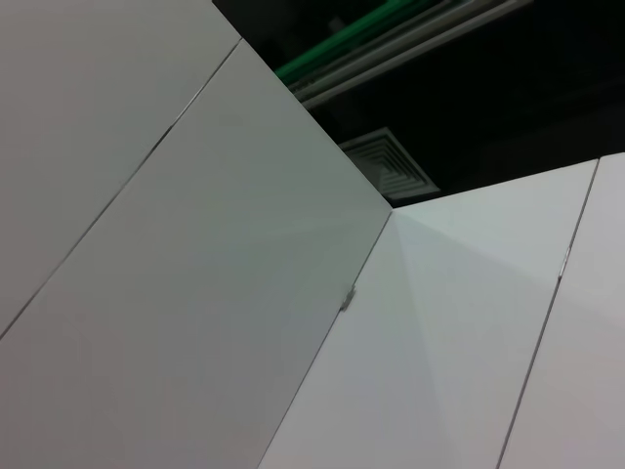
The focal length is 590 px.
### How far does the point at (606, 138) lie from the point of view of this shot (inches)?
I'd estimate 84.3 inches.

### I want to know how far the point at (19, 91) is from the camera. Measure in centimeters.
Around 72.1 centimeters.

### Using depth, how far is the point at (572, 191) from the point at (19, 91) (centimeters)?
Straight line: 71.9 centimeters.

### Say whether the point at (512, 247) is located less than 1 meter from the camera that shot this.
Yes.

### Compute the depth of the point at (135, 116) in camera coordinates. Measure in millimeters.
Roughly 812 millimeters.

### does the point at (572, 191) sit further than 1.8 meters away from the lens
No.

